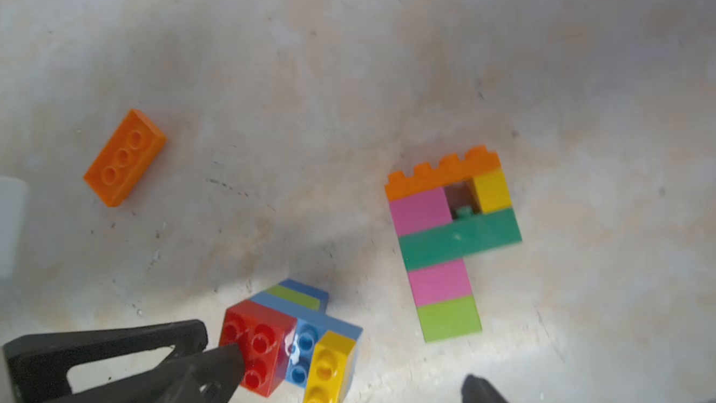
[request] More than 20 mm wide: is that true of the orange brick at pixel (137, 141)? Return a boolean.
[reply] True
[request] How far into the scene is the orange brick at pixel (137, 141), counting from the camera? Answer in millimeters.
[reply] 267
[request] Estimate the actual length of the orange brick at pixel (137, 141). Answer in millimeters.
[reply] 66
